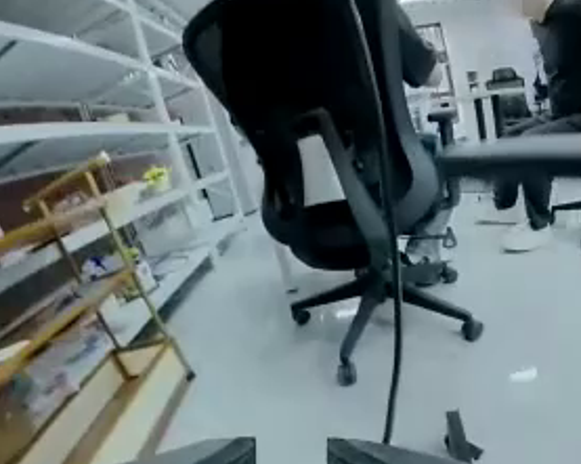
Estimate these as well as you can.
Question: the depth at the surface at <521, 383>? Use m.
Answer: about 0.622 m

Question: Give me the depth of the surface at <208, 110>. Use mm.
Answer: about 2757 mm

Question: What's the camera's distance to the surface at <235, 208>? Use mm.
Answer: about 3038 mm

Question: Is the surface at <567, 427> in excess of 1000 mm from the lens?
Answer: nope

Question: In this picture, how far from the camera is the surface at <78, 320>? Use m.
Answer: about 0.661 m

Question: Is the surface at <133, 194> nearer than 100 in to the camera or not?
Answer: yep

